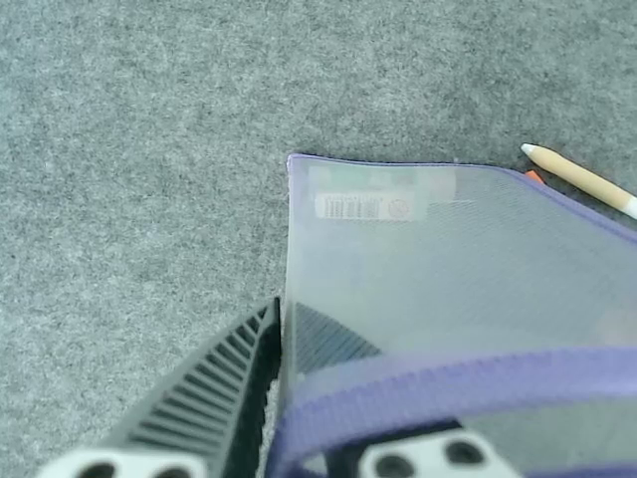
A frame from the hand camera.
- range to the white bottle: White bottle not visible.
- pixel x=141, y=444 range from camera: 8cm.
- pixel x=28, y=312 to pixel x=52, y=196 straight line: 7cm.
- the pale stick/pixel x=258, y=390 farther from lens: The pale stick.
